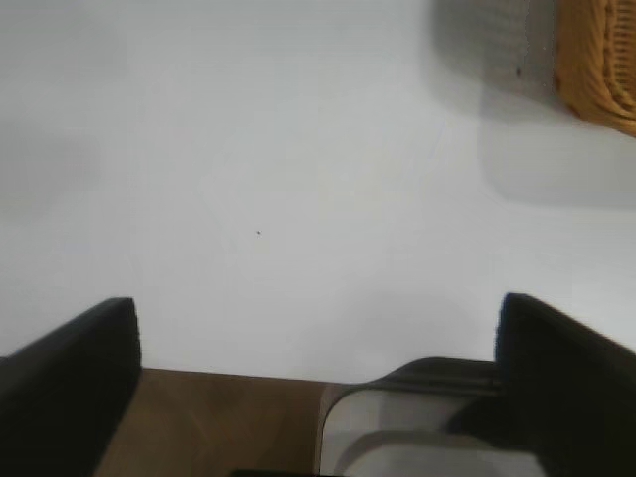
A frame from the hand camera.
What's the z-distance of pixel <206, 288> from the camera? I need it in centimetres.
33.8 cm.
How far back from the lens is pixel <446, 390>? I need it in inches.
13.6 in.
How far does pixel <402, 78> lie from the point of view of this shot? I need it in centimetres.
34.9 cm.
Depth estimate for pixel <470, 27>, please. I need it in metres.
0.352 m.
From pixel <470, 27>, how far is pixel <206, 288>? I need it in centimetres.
25.1 cm.
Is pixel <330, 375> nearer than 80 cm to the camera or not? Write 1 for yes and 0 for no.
1
